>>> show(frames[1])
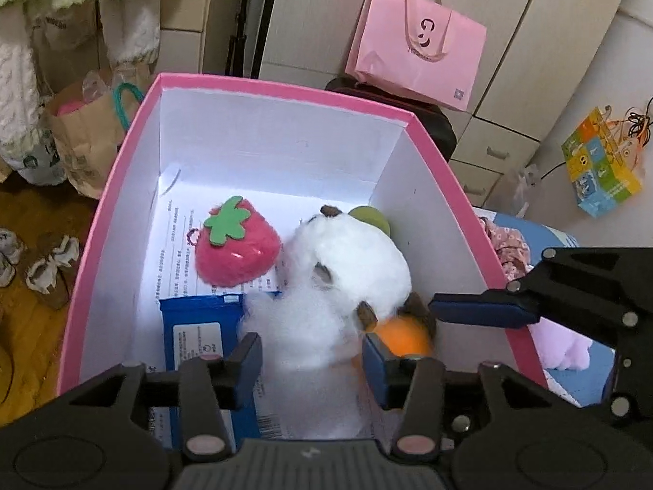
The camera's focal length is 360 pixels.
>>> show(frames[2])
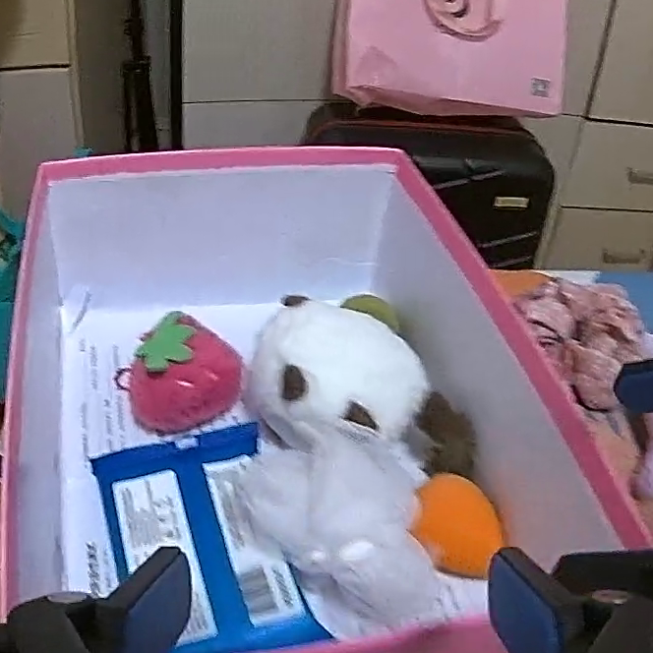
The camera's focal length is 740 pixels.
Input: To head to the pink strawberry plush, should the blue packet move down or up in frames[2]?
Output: up
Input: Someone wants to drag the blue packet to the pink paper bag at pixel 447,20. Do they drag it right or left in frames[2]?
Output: right
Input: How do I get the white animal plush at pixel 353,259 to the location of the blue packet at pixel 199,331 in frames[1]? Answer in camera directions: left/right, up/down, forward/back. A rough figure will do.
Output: left 0.09 meters / down 0.04 meters / forward 0.01 meters
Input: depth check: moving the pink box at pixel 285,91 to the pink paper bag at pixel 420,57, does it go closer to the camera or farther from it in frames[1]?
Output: farther
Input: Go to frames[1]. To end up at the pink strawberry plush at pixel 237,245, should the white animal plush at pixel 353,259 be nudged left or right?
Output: left
